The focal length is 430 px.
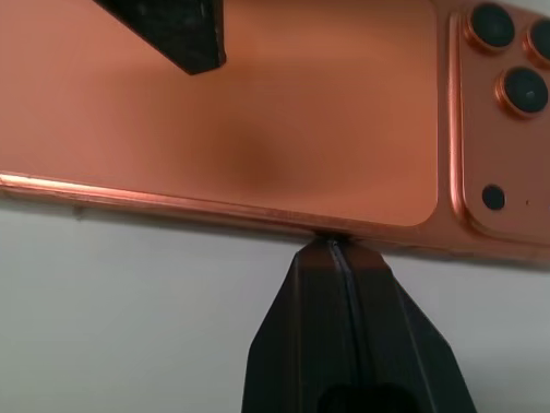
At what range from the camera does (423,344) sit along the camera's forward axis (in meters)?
0.06

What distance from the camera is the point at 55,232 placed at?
0.309ft

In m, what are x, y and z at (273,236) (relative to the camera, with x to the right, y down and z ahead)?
(0.000, 0.007, 0.095)

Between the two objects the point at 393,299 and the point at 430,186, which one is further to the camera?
the point at 430,186

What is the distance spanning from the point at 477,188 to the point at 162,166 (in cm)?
7.2

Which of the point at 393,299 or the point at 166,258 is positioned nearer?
the point at 393,299

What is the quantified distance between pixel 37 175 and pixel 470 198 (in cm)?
9.4

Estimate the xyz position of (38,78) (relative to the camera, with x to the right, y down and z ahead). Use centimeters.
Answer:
(-4.8, -2.6, 9.0)

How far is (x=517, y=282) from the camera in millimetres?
108

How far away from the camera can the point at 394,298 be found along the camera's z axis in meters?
0.07

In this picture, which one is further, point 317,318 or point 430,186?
point 430,186

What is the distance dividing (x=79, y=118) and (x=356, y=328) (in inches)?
2.67

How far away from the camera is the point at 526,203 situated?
0.10 meters

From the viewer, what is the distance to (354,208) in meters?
0.10

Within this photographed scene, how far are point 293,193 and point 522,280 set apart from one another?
0.219ft

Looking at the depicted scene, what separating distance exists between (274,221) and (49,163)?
0.05 metres

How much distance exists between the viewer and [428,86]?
0.11 meters

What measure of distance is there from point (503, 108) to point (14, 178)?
11.3cm

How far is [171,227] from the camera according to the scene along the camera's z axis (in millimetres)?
95

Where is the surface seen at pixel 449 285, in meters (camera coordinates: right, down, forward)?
(0.042, 0.019, 0.102)

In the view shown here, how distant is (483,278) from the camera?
10.5 centimetres
